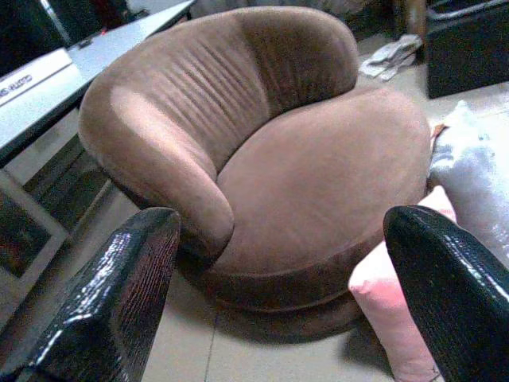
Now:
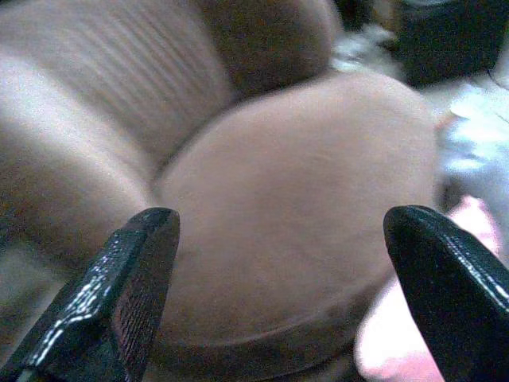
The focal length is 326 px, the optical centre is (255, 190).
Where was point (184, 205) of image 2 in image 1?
[238, 191]
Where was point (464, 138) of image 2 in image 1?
[448, 144]
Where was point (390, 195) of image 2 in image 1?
[383, 185]
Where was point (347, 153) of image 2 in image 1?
[355, 154]
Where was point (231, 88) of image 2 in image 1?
[274, 105]
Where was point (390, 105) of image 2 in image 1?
[393, 118]
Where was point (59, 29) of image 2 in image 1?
[156, 70]
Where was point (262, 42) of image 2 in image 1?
[298, 68]
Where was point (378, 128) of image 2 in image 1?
[380, 136]
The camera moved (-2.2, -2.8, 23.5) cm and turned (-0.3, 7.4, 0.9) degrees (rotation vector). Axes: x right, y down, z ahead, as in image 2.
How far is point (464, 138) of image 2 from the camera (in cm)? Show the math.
Match in image 1: (448, 144)
Lens distortion: small
Without the rotation = (448, 144) rotated by (0.3, -7.4, -0.9) degrees = (394, 143)
Shift in x = 394 - 464 = -70 px
Pixels from centre = 394 - 255 = 139 px
Depth = (focal length * move right - pixels from centre * move ahead) / shift = (326 * (-2.2) - 139 * 23.5) / (-70) = (-717.2 - 3266.5) / (-70) = -3983.7 / (-70) = 56.9 cm
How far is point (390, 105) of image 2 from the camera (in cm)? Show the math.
Match in image 1: (393, 118)
Lens distortion: small
Without the rotation = (393, 118) rotated by (0.3, -7.4, -0.9) degrees = (345, 118)
Shift in x = 345 - 390 = -45 px
Pixels from centre = 345 - 255 = 90 px
Depth = (focal length * move right - pixels from centre * move ahead) / shift = (326 * (-2.2) - 90 * 23.5) / (-45) = (-717.2 - 2115) / (-45) = -2832.2 / (-45) = 62.9 cm
